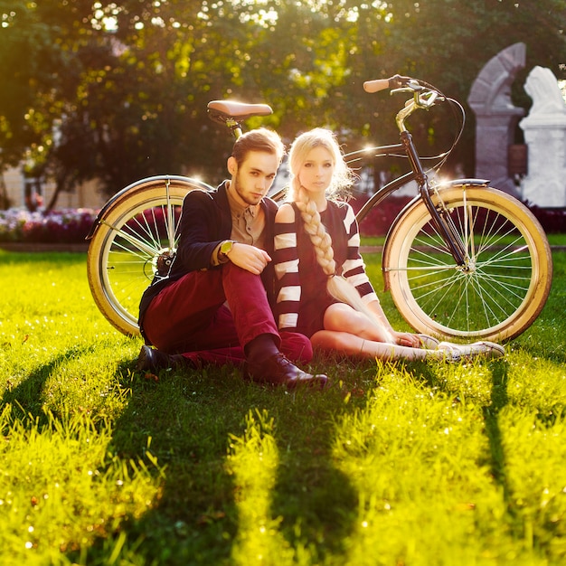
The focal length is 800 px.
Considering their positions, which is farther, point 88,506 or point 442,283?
point 442,283

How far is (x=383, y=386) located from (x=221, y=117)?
1831 millimetres

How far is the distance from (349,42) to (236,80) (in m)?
3.61

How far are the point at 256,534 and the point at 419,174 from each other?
2.66 metres

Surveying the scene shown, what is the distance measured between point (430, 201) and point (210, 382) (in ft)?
5.10

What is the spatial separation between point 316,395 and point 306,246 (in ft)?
3.03

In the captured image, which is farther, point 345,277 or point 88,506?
point 345,277

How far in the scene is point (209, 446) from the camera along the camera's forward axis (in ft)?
8.23

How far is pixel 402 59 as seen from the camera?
60.3 feet

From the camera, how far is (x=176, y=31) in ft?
73.6

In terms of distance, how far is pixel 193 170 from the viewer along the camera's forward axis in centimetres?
2375

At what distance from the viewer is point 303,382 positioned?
9.91 ft

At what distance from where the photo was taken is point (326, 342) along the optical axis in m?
3.66

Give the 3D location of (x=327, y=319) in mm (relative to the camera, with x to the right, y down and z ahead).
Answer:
(206, 169, 3666)

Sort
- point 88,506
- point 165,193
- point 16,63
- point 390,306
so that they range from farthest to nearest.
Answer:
point 16,63, point 390,306, point 165,193, point 88,506

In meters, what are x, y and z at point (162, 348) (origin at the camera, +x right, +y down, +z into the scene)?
(-0.56, 0.30, 3.70)

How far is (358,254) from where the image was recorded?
12.7 feet

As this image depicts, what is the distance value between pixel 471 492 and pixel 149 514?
2.78ft

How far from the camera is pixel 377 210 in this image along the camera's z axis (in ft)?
41.1

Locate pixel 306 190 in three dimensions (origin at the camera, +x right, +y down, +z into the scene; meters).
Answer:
(0.11, -0.43, 3.73)

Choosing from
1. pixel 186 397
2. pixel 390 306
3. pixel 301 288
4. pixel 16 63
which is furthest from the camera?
pixel 16 63

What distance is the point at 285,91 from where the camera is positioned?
23219 millimetres

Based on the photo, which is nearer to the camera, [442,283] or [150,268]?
[150,268]
